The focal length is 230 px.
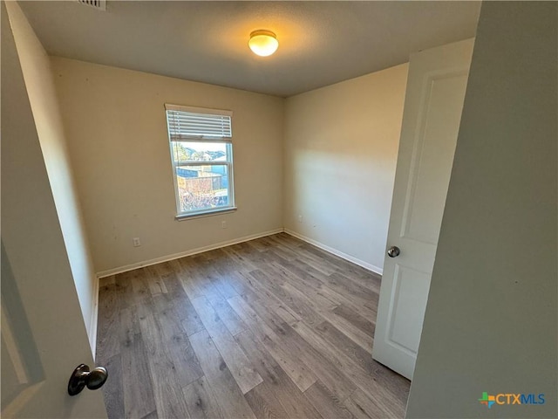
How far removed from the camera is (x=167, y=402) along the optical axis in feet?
4.68

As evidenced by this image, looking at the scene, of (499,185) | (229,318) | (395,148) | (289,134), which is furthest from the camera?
(289,134)

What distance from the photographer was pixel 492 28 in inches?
16.1

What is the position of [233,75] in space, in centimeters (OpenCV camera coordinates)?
(-56, -163, 282)

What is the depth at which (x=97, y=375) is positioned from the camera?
0.58 m

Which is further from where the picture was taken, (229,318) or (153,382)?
(229,318)

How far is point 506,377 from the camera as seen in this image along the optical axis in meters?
0.47

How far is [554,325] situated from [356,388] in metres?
1.50

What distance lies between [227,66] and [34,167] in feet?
8.24

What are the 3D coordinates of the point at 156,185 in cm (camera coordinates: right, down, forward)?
(-161, -32, 304)

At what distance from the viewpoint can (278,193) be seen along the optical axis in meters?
4.35

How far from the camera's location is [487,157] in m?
0.44

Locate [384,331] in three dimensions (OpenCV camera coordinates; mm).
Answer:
(747, 865, 1643)

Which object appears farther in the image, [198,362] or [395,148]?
[395,148]

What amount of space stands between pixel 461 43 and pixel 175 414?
2.49 metres

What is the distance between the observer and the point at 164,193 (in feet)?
10.2

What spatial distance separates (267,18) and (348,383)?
2578 millimetres

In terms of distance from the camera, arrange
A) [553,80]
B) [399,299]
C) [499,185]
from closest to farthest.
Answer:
[553,80] < [499,185] < [399,299]

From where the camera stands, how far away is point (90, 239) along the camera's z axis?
8.82 feet

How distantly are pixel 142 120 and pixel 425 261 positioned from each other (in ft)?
10.6

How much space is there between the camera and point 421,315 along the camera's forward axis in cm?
145

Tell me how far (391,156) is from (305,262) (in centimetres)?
177

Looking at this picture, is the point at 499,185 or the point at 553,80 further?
the point at 499,185
